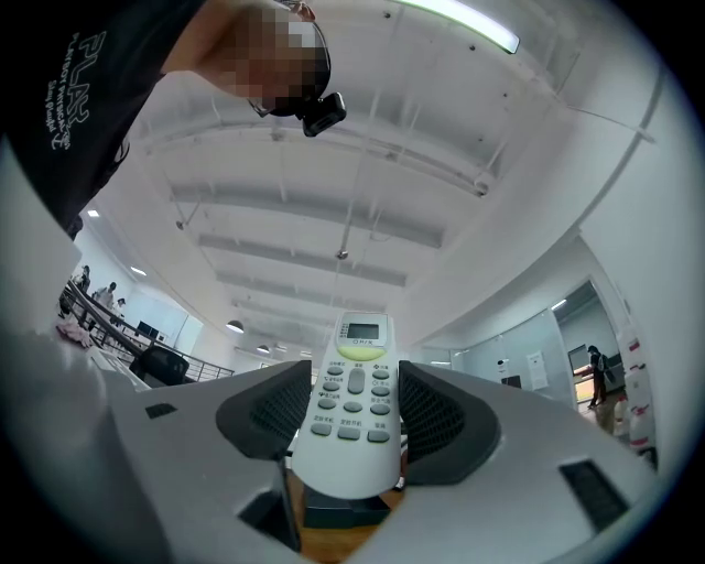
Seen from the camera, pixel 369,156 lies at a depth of 71.1 inches.
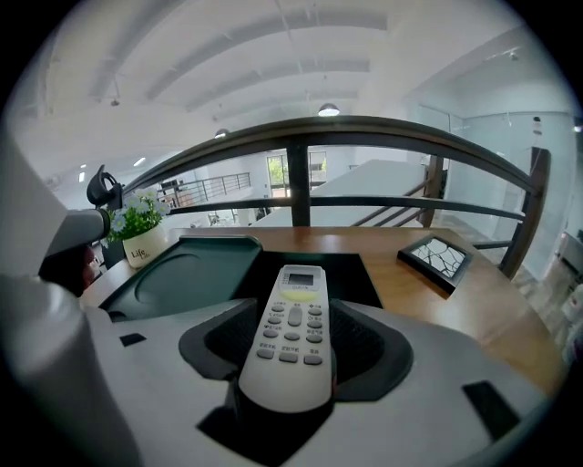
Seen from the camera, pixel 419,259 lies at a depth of 7.4 inches.
